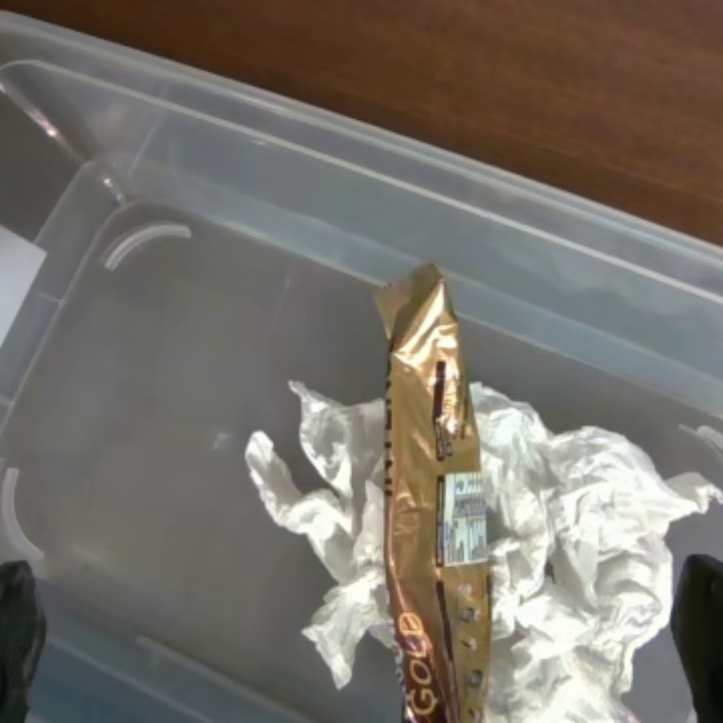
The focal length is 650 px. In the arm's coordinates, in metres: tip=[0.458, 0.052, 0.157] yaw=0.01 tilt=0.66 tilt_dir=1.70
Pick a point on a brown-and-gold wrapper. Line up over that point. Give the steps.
Brown-and-gold wrapper: at (434, 503)
Going straight down, the gripper lands at: (390, 541)
Gap right in the image ≈ 0.014 m
Gap up in the image ≈ 0.012 m
Image right, in the arm's axes = (cos(yaw), sin(yaw)) = (cos(0.01), sin(0.01)) = (1.000, 0.010)
Image up, in the arm's axes = (-sin(yaw), cos(yaw)) = (-0.010, 1.000)
Move = gap right × image right + gap up × image up = 0.014 × (1.000, 0.010) + 0.012 × (-0.010, 1.000) = (0.014, 0.012) m
Goal = tip + move = (0.458, 0.052) + (0.014, 0.012) = (0.472, 0.064) m
Length of the move = √(0.014² + 0.012²) = 0.018 m
Already lined up (within 0.02 m)? 0.018 < 0.02, so yes
